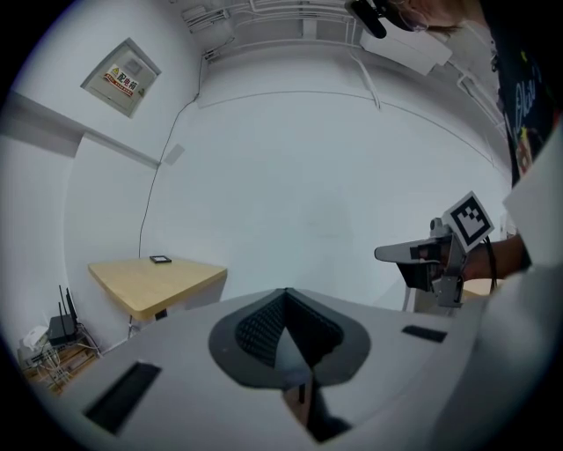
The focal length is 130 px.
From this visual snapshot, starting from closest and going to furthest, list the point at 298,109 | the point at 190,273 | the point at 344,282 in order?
the point at 190,273
the point at 344,282
the point at 298,109

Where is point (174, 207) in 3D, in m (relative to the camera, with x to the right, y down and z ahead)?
(-0.864, -0.141, 0.890)

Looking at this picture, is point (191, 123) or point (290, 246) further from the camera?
point (191, 123)

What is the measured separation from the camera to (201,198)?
872 mm

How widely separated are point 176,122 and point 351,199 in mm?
1592

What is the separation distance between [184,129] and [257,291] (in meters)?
1.50

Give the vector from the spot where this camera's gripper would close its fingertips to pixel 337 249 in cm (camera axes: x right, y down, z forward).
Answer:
(32.7, 9.8, 65.6)

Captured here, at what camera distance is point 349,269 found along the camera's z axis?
29.55 inches

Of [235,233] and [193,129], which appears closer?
[235,233]

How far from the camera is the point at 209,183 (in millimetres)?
873

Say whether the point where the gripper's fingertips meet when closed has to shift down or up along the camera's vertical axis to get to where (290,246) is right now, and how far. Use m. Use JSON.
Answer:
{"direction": "down", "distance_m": 0.076}

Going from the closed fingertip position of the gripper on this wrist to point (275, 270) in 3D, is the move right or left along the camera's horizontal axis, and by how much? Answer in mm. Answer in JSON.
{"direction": "left", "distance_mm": 48}

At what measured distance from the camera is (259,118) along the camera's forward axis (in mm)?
871

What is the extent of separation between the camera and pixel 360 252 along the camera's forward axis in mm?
751

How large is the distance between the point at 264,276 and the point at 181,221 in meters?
0.75

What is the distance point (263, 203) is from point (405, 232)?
99.9 centimetres

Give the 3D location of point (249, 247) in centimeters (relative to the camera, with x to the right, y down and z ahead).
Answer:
(-20.8, 14.6, 81.9)

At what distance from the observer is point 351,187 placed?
78.2cm

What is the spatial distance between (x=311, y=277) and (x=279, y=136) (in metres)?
0.98

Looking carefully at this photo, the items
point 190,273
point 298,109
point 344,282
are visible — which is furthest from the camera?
point 298,109

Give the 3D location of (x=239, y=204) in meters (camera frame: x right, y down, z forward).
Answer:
(-0.279, -0.133, 0.842)

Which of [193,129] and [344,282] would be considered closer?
[344,282]

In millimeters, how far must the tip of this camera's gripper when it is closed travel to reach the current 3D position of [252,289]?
804

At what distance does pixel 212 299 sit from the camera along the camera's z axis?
81.9 cm

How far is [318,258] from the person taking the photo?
77.4 cm

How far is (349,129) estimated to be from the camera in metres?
0.80

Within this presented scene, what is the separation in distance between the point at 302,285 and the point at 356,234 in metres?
0.46
